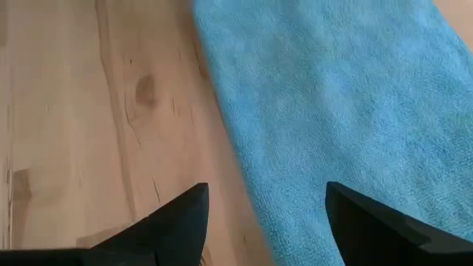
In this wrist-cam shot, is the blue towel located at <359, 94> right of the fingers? Yes
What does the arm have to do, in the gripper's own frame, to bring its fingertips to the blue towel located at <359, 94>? 7.9 cm to the right, 2.2 cm up, 11.3 cm forward
